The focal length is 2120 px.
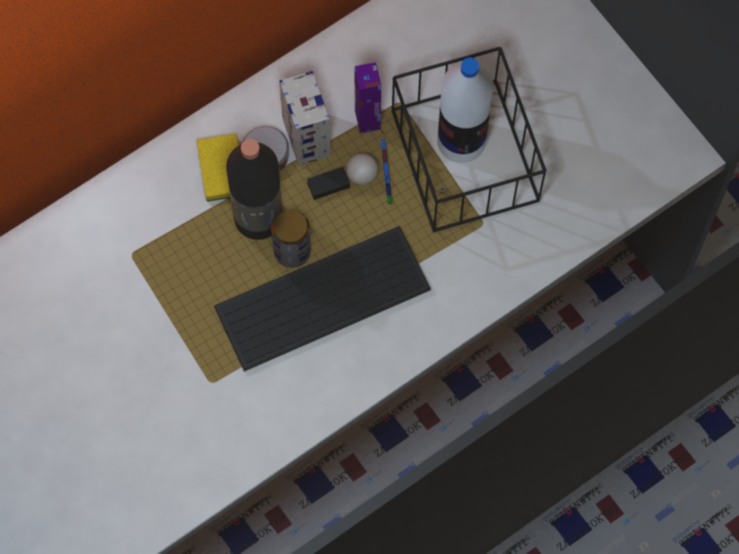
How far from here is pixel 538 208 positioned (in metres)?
3.781

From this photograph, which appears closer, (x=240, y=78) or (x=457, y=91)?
(x=457, y=91)

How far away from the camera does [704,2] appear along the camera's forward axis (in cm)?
349.7

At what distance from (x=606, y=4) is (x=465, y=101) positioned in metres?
0.441

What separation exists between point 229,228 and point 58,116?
0.442m

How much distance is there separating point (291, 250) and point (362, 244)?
5.93 inches

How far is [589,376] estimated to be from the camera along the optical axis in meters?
3.453

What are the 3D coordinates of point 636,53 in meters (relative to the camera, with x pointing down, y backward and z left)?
(-0.408, -3.879, -0.488)

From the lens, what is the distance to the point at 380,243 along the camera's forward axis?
147.31 inches

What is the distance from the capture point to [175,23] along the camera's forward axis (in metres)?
3.947

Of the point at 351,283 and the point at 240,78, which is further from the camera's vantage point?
the point at 240,78

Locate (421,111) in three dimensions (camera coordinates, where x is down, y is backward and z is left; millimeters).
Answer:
(-300, -3845, -95)

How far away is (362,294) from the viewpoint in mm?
3706

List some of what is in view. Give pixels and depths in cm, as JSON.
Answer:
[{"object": "keyboard", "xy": [322, 298], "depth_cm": 370.3}, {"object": "block", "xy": [328, 183], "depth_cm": 377.3}]

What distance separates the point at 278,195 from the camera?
3634 mm

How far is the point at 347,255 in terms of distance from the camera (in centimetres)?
373.0

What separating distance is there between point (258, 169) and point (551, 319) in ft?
3.796
